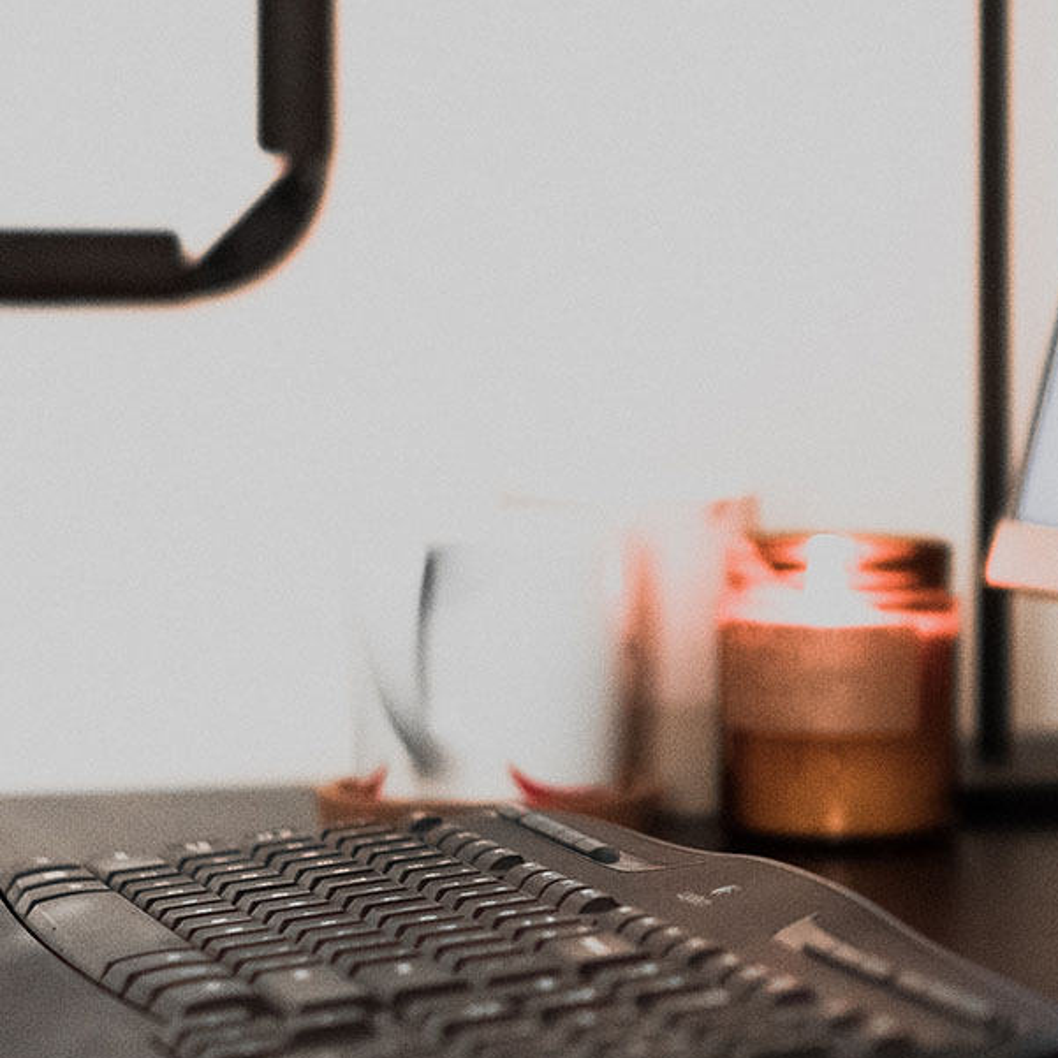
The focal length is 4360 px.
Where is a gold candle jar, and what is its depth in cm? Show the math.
Position in the image: (838, 683)
Edges: (837, 534), (842, 837)
Span in pixels = √((842 - 837)² + (837 - 534)²) = 303 px
Real span ≈ 10.4 cm
Depth = focal length · real span / span in pixels = 4360 · 10.4 / 303 = 149.7 cm
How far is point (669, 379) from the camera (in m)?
1.731
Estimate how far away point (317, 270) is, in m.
1.667
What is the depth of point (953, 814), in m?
1.540
